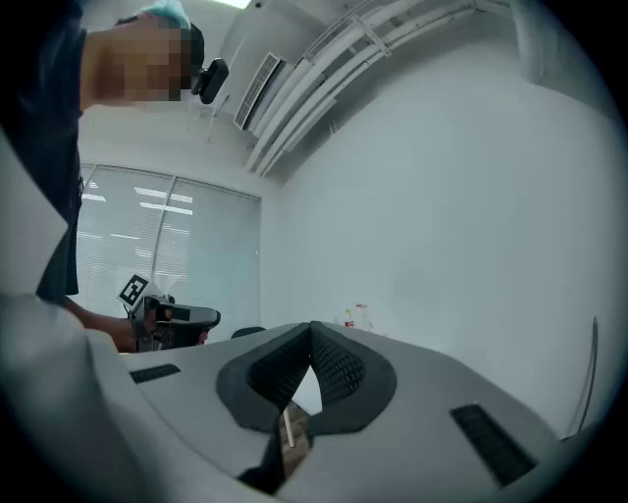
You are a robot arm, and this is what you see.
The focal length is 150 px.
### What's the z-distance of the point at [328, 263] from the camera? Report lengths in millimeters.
The camera is 1213 mm from the point at [328, 263].

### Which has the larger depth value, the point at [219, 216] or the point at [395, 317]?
Looks like the point at [219, 216].

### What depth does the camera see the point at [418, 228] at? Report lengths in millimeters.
It's roughly 707 mm from the lens.

